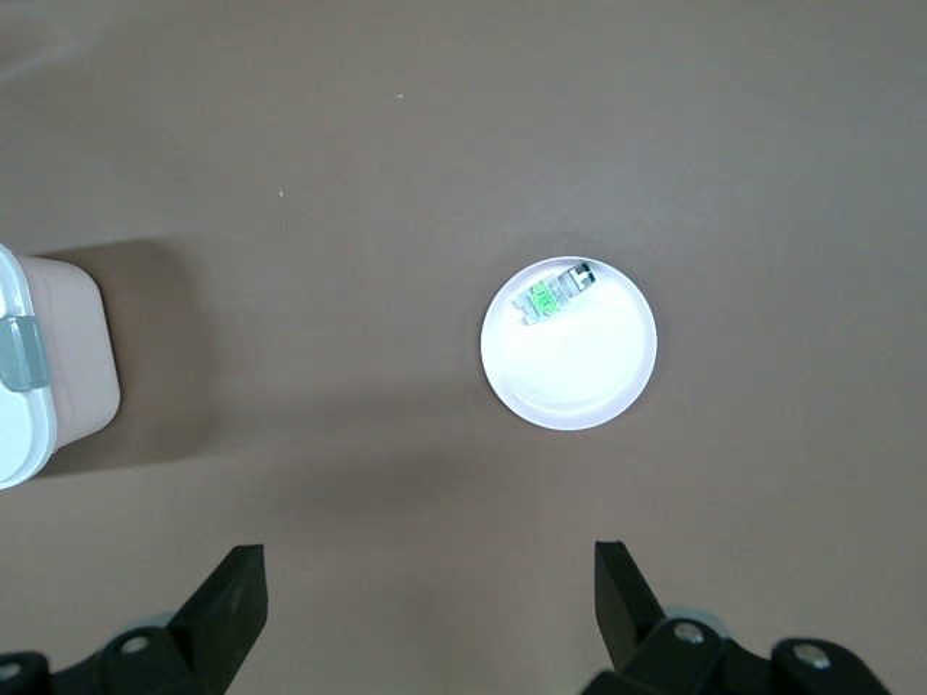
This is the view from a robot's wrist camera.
Give the along-axis distance from the fingertip plane to the small bottle.
Answer:
42.1cm
Must the end effector translate rightward to align with the small bottle? Return a boolean.
Answer:
true
In its own camera frame, must the tool tip rise or drop to point straight at the small bottle?
Answer:
up
